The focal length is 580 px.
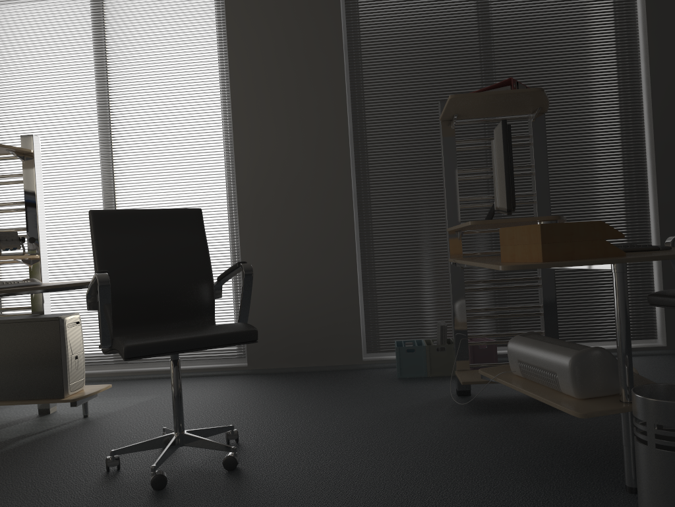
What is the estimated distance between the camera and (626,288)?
180 centimetres

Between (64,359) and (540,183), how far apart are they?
263 centimetres

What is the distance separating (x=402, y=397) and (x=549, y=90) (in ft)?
7.57

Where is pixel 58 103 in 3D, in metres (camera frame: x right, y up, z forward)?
(-2.07, 1.11, 4.34)

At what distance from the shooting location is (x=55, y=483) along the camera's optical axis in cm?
220

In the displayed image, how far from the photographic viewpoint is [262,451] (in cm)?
241

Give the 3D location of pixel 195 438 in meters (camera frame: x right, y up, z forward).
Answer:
(-0.56, -0.73, 2.30)

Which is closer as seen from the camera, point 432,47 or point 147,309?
point 147,309

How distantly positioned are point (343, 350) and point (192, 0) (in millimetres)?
2685

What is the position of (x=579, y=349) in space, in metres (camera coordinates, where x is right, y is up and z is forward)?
(0.80, -0.32, 1.93)

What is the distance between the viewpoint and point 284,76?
13.2ft

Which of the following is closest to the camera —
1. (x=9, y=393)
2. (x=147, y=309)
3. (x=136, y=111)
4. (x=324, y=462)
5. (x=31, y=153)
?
(x=324, y=462)

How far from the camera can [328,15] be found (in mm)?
3994

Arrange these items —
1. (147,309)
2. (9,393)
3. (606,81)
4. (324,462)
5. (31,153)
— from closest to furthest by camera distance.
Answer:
(324,462) < (147,309) < (9,393) < (31,153) < (606,81)

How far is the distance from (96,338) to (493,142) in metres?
3.14

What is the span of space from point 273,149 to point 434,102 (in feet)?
3.76

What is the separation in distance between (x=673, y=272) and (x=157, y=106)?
3.75m

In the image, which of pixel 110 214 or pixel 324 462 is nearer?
pixel 324 462

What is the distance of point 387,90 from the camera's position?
404cm

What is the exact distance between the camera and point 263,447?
2.46 m

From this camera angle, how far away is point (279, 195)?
4026mm

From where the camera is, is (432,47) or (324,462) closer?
(324,462)

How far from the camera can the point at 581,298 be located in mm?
3951
